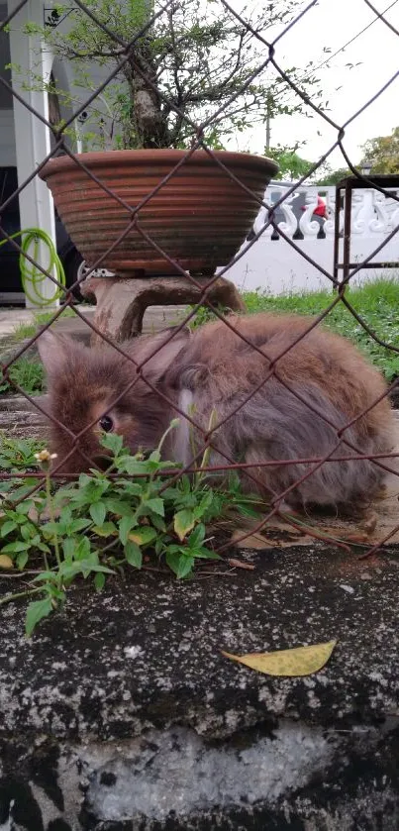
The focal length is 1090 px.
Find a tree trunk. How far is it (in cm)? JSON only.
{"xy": [145, 102], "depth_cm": 176.7}
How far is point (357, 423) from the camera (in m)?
1.173
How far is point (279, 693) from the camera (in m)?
0.910
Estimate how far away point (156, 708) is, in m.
0.905
